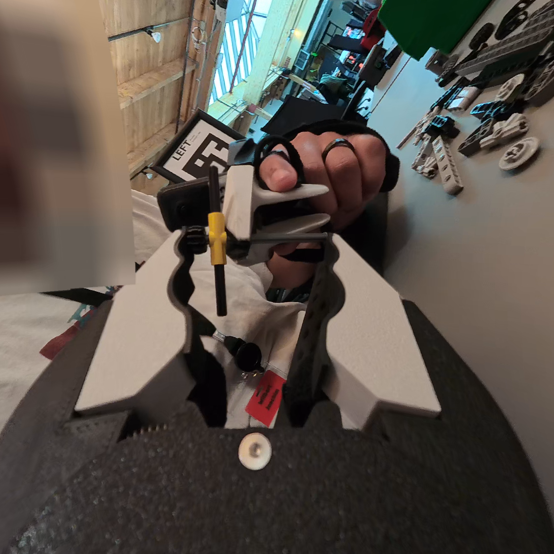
### Need depth of the small black gear seen at (195, 237) from the camera.
0.123 metres

### Need depth of the axle seen at (287, 237) from the camera.
0.141 metres

### Need depth of the spot at (177, 249) from the camera.
0.112 metres

### Need depth of the spot at (264, 142) from the camera.
0.182 metres

### Need depth of the spot at (74, 373) from the camera.
0.066 metres

